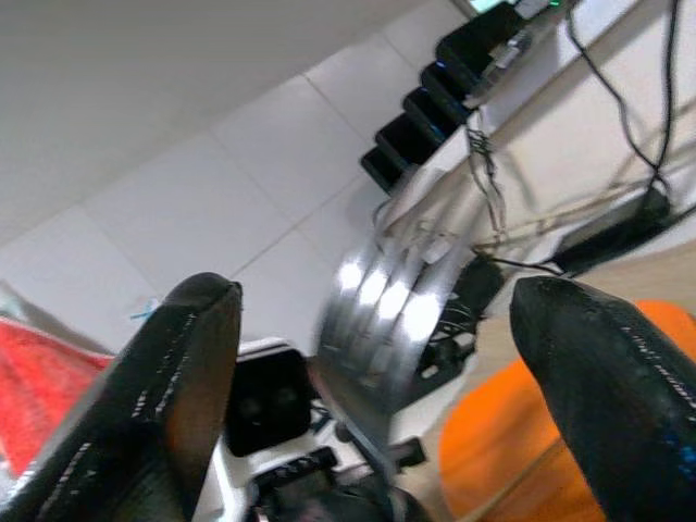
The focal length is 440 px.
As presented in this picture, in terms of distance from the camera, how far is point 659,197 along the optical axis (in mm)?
470

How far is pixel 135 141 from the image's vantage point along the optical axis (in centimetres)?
87.2

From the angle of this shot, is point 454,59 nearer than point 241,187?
Yes

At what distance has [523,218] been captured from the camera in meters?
0.672

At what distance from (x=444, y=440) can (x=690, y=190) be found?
0.378 m

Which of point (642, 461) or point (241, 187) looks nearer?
point (642, 461)

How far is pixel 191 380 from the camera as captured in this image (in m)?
0.068

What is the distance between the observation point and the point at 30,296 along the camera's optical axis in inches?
29.19

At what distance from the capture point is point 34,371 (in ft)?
2.252

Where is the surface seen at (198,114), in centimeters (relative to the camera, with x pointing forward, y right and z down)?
(92.0, -31.7, -29.7)

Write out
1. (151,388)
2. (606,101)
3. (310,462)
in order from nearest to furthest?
(151,388)
(310,462)
(606,101)

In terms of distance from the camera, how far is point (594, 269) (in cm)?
51.8

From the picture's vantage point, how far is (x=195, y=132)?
0.907 meters

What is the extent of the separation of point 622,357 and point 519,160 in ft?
1.960

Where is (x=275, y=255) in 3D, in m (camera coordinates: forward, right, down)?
(0.872, -0.145, 0.000)

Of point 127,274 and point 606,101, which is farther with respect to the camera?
point 127,274

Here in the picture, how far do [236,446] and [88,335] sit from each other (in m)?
0.681

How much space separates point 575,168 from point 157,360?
1.968 ft

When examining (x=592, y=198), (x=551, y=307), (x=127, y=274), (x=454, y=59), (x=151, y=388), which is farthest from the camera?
(x=127, y=274)

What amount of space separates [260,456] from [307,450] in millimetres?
22

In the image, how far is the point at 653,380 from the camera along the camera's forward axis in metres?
0.061

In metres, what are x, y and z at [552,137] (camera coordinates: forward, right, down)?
(0.551, 0.261, -0.149)

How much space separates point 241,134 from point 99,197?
0.308 metres
